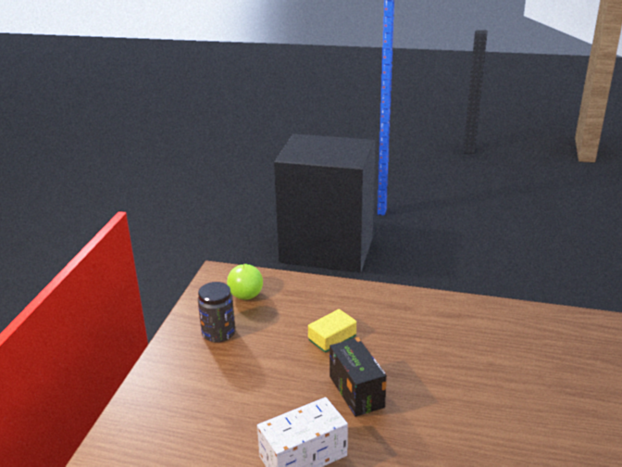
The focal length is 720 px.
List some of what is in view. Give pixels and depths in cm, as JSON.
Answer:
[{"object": "box", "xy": [304, 436], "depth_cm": 119.5}, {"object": "sponge", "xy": [331, 330], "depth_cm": 149.6}, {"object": "jar", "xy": [216, 311], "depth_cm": 148.2}]

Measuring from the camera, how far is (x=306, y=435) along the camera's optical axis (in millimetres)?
1198

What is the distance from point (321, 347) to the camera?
1.498m

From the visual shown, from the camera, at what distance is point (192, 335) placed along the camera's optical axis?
5.086ft

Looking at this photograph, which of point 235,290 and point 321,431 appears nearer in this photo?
point 321,431

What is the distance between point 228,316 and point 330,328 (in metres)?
0.215

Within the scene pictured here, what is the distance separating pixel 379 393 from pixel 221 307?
14.63 inches

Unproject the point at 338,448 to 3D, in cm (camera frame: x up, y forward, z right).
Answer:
(-36.6, 123.8, 4.6)

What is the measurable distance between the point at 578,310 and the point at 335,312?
0.536 metres

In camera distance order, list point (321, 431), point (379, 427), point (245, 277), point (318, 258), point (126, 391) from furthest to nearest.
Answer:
point (318, 258), point (245, 277), point (126, 391), point (379, 427), point (321, 431)

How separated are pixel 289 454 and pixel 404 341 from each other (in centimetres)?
43.6

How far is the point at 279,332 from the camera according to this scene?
155.7cm

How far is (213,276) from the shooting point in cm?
174.6

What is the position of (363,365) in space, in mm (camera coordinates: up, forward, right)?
(-244, 1340, 96)

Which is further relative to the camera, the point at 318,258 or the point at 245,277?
the point at 318,258

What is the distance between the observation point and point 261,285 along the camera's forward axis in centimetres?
164.5

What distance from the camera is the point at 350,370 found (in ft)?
4.361

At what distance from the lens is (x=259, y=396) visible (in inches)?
54.68
